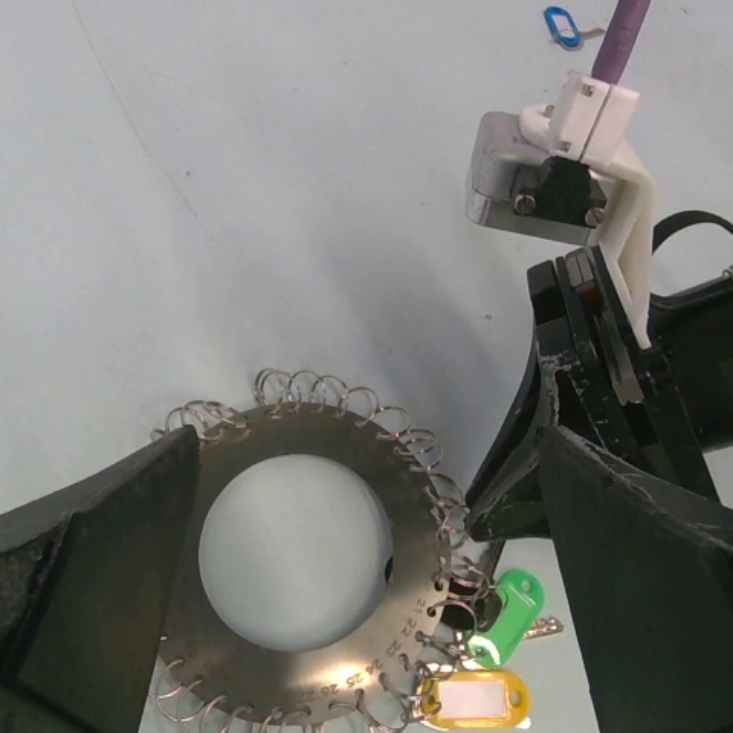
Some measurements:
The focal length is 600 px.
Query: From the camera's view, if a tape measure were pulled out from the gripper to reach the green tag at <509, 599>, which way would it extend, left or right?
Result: right
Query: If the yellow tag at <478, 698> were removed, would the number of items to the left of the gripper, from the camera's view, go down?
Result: no
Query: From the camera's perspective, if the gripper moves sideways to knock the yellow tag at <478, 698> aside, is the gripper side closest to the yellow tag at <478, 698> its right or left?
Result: right
